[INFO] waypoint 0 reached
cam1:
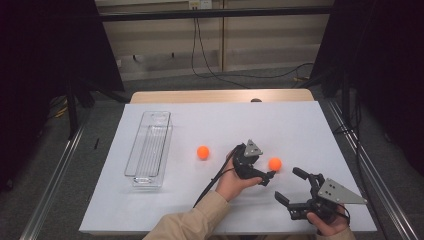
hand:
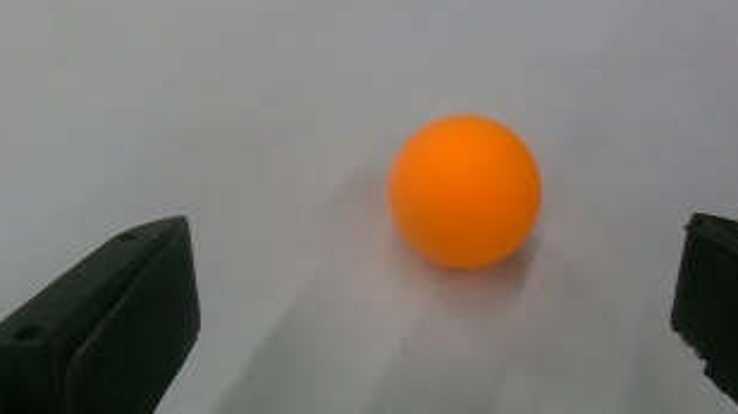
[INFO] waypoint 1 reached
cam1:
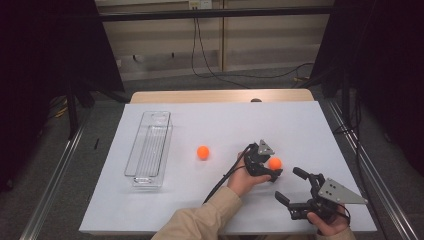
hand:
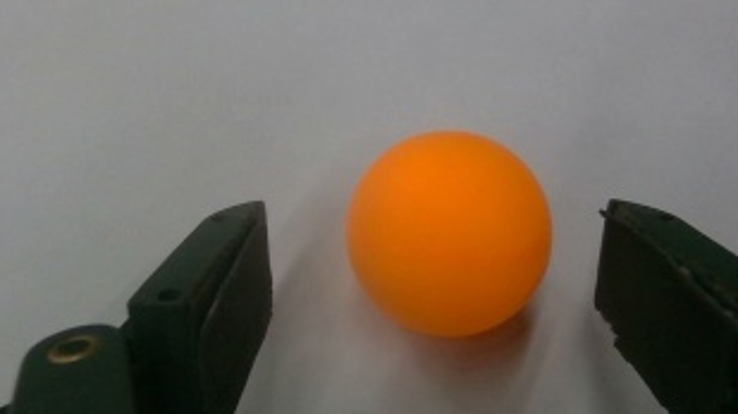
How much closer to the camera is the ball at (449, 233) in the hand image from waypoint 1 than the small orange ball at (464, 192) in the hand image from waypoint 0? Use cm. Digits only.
3.5
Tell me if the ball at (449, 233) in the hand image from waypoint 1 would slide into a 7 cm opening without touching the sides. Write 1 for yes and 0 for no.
1
